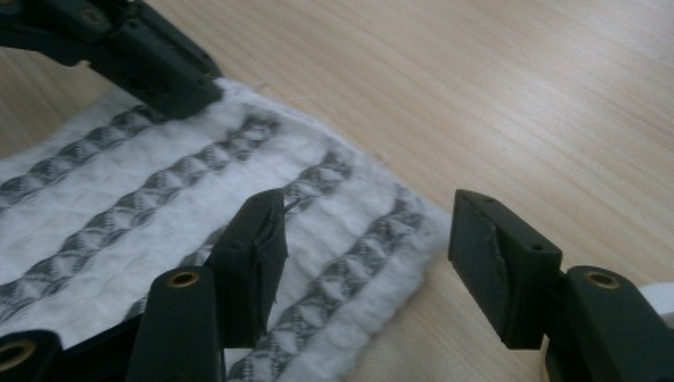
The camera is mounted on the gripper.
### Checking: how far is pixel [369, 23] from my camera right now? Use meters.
0.19

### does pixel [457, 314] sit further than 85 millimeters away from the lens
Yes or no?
Yes.

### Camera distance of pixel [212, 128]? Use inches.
6

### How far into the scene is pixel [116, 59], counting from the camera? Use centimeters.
12

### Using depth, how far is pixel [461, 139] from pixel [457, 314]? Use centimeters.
7

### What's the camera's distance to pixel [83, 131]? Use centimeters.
14

